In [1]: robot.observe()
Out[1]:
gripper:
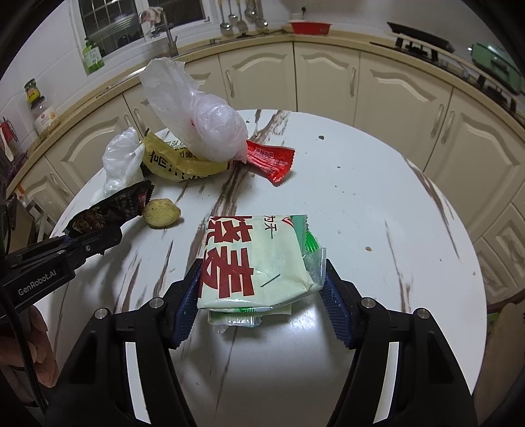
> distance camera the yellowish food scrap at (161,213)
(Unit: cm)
16.8
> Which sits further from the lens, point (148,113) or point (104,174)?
point (148,113)
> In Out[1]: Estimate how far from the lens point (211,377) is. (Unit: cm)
9.6
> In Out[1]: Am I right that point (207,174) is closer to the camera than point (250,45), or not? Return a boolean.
true
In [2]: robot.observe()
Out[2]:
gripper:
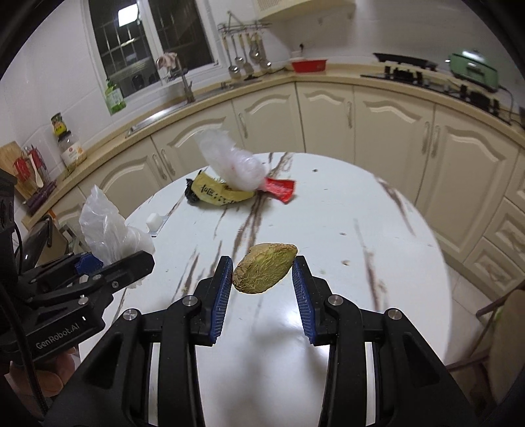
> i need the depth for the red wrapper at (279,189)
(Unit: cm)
31.5
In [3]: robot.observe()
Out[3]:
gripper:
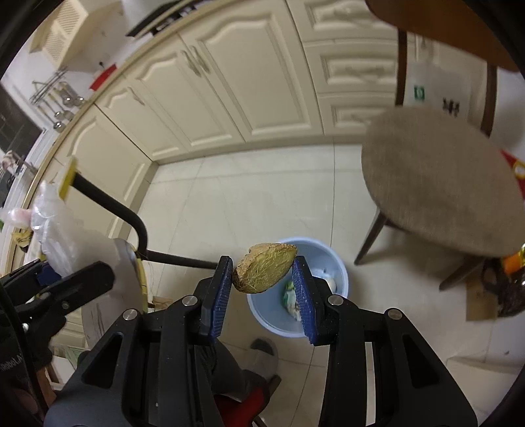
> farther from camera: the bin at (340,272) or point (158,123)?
point (158,123)
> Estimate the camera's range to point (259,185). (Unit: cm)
97.8
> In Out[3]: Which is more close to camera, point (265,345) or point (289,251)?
point (289,251)
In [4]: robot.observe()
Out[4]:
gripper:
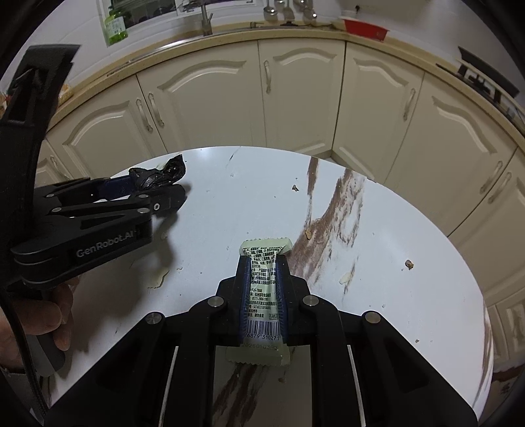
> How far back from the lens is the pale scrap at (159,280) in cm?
13.0
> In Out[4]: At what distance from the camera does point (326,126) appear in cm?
97.7
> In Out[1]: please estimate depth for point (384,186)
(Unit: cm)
17.3
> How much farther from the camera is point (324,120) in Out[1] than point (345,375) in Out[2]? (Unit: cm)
21.8
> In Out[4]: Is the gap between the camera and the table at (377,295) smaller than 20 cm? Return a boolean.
true
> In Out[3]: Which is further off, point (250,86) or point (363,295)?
point (250,86)
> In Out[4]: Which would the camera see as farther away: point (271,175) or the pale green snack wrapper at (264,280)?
point (271,175)
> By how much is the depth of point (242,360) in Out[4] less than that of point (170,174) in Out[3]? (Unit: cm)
121.5
